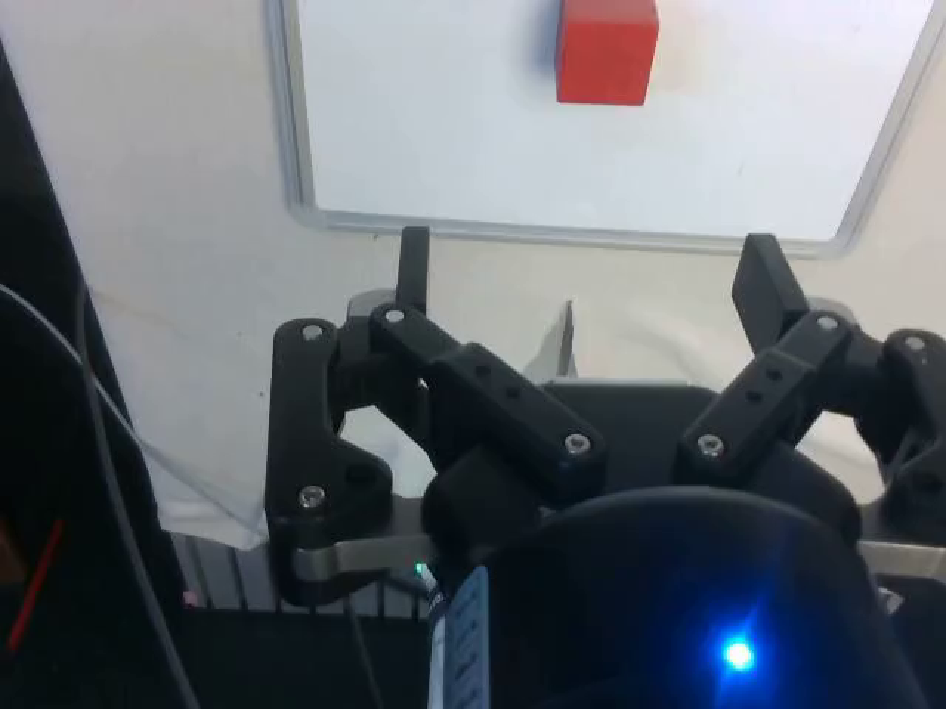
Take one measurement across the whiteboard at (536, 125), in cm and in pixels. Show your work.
Real span ≈ 38.0 cm
Edge pixels: (294, 125), (897, 125)
Apparent span = 897 - 294 = 603 px
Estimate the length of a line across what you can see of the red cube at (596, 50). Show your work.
Real span ≈ 5.1 cm
Edge pixels: (557, 49), (654, 53)
Apparent span = sqrt((654 - 557)^2 + (53 - 49)^2) = 97 px
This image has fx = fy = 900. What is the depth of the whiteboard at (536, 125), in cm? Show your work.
Distance from the camera = focal length * real span / apparent span = 900 * 38.0 / 603 = 56.7 cm
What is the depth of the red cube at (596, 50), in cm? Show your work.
Distance from the camera = focal length * real span / apparent span = 900 * 5.1 / 97 = 47.3 cm
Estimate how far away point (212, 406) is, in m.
0.797
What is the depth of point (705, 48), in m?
0.534
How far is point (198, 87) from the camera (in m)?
0.571
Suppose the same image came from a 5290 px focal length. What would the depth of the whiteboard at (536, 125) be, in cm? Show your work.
Distance from the camera = focal length * real span / apparent span = 5290 * 38.0 / 603 = 333.4 cm
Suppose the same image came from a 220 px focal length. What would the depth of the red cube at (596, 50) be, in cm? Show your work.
Distance from the camera = focal length * real span / apparent span = 220 * 5.1 / 97 = 11.6 cm
